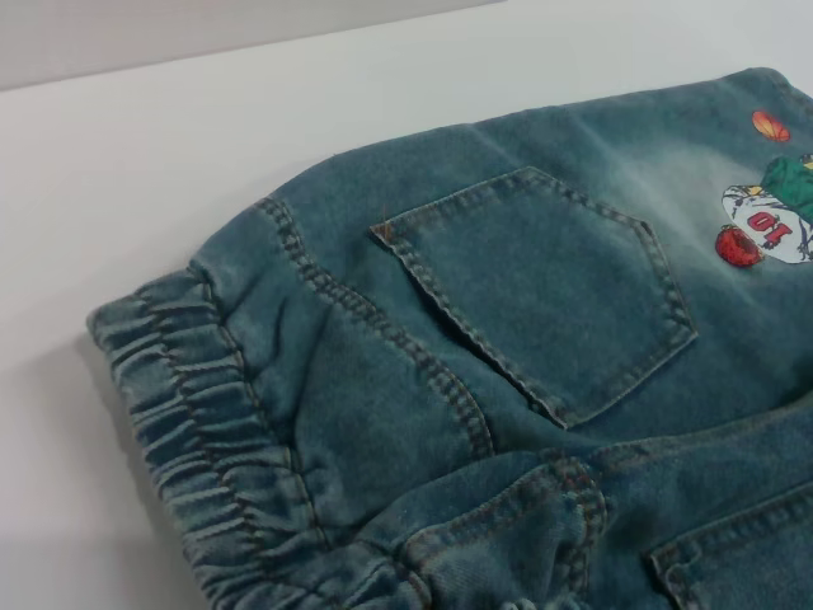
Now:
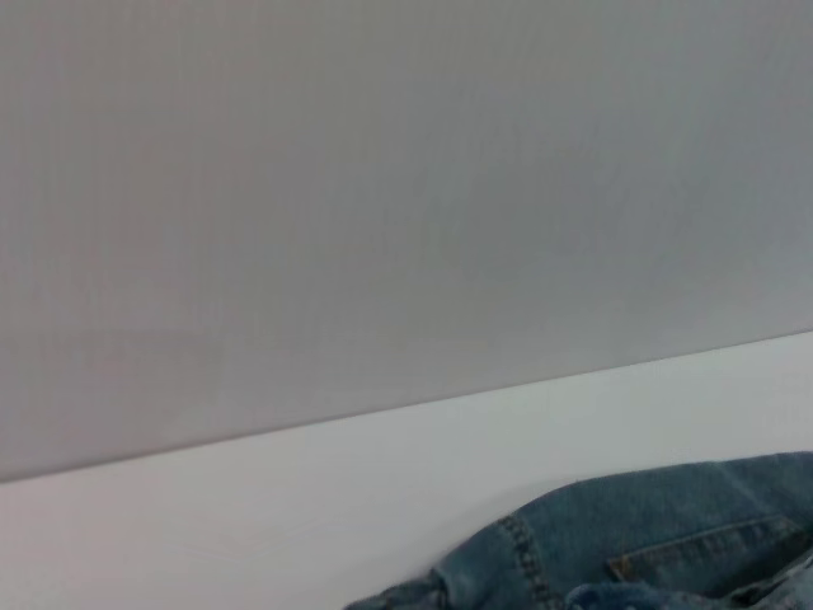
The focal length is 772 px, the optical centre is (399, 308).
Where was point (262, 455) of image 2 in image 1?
out of view
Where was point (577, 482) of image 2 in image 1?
[336, 161]
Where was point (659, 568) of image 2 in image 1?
[421, 229]
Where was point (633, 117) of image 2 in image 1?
out of view
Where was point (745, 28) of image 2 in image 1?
out of view
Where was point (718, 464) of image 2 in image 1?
[472, 127]
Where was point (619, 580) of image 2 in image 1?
[383, 244]
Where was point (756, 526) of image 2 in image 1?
[508, 179]
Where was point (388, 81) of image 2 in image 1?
out of view
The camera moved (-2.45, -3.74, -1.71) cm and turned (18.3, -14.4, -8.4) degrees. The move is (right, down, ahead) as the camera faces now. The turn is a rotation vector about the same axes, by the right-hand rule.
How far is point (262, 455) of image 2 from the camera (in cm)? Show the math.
Same point in image 1: out of view, so can't triangulate
Estimated depth ≈ 40.5 cm
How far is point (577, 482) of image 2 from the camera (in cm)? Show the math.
Same point in image 1: (336, 161)
Lens distortion: small
With the camera's turn undone = (336, 161) rotated by (-18.3, 14.4, 8.4) degrees = (536, 417)
Shift in y = 417 - 482 = -65 px
Pixels from centre = 417 - 308 = 109 px
Depth = (focal length × move down - pixels from centre × move ahead) / shift = (772 × (-3.74) - 109 × (-1.71)) / (-65) = (-2887.28 - (-186.39)) / (-65) = -2700.89 / (-65) = 41.6 cm
